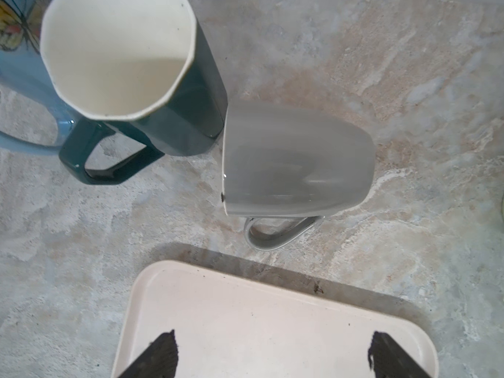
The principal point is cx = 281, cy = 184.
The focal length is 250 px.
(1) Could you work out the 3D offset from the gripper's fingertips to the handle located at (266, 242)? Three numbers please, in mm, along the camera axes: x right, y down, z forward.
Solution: (-4, -20, 133)
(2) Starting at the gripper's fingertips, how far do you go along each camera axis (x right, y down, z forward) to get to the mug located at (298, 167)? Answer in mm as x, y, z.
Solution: (18, -75, 72)
